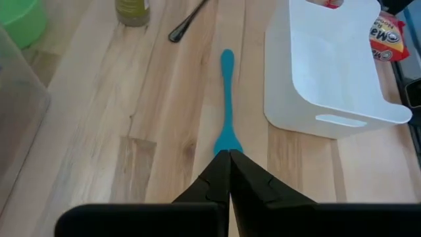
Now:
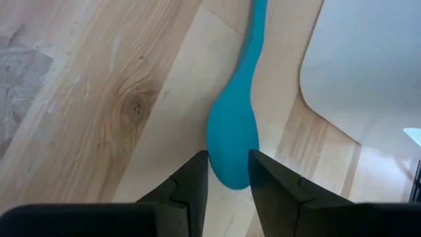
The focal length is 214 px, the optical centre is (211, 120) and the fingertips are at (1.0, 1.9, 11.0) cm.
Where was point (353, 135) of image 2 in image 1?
[323, 135]
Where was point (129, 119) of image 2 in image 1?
[187, 157]
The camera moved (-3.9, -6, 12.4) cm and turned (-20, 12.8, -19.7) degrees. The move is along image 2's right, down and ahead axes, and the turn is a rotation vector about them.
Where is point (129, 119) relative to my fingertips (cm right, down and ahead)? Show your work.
In image 1: (187, 157)
Lens distortion: small
With the camera's turn undone = (187, 157) rotated by (20, -12.8, 19.7) degrees = (138, 63)
Shift in y = 63 − 119 = -56 px
Pixels from centre = 63 − 120 = -57 px
Depth = (focal length × move down − pixels from centre × move ahead) / shift = (214 × (-6) − (-57) × 12.4) / (-56) = (-1284 − (-706.8)) / (-56) = -577.2 / (-56) = 10.3 cm
Right of the camera = (x − centre x) × depth / focal length = (129 − 211) × 10.3 / 214 = -3.9 cm
Down from the camera = (y − centre y) × depth / focal length = (119 − 120) × 10.3 / 214 = 0.0 cm
From the fingertips = (right, down, depth) − fingertips = (-3.9, 0.0, 10.3) − (1.0, 1.9, 11.0) = (-4.9, -1.9, -0.7) cm
Between the fingers? no
